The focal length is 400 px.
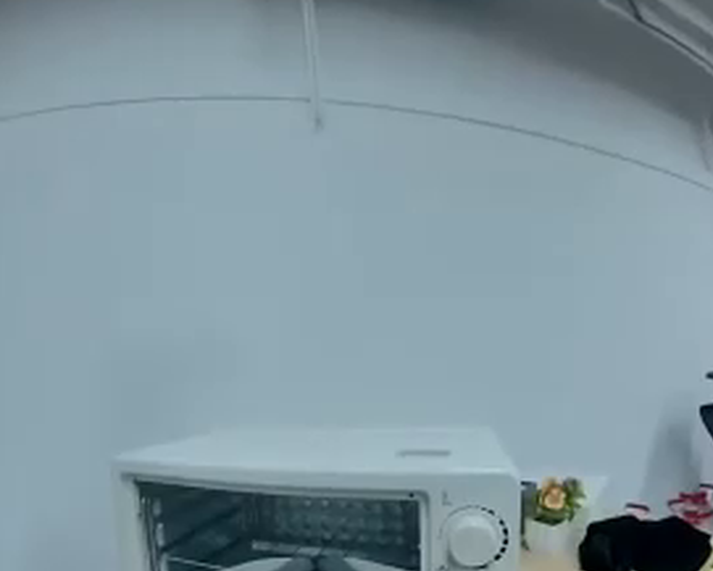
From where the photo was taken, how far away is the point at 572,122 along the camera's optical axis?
1821 mm

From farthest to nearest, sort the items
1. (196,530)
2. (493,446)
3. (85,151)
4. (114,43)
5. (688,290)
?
(688,290)
(114,43)
(85,151)
(196,530)
(493,446)

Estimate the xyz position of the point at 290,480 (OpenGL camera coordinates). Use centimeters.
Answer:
(-5.5, -16.5, -30.8)

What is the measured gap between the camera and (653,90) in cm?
212.4

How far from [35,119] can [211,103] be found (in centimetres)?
67.0

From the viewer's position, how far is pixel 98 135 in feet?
4.098

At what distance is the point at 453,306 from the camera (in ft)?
4.621

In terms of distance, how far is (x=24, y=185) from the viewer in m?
1.145

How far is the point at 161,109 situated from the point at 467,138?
1165 mm

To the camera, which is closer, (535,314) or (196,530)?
(196,530)

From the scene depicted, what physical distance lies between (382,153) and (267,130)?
425 mm

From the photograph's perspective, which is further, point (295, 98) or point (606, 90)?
point (606, 90)

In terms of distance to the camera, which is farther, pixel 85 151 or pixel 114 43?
pixel 114 43

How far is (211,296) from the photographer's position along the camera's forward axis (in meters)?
1.210

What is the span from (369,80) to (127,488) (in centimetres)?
162.3

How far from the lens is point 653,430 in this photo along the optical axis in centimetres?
154.1

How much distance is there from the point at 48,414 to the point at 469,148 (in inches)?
70.93

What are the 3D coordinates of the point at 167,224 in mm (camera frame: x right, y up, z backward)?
(-610, 214, -1231)

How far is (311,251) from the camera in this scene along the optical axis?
1327mm

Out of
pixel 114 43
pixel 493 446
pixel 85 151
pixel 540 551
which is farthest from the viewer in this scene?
pixel 114 43

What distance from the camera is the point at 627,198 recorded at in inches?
71.09

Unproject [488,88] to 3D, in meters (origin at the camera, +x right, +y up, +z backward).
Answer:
(0.583, 0.889, -1.722)

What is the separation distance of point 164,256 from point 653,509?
232.5 centimetres
